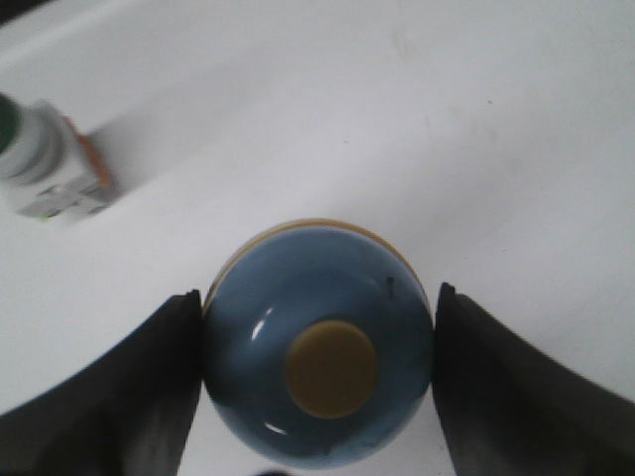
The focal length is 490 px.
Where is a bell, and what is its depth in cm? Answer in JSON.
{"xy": [319, 351], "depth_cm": 9.9}
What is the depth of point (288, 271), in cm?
10.7
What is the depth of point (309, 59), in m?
0.26
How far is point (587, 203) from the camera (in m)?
0.25
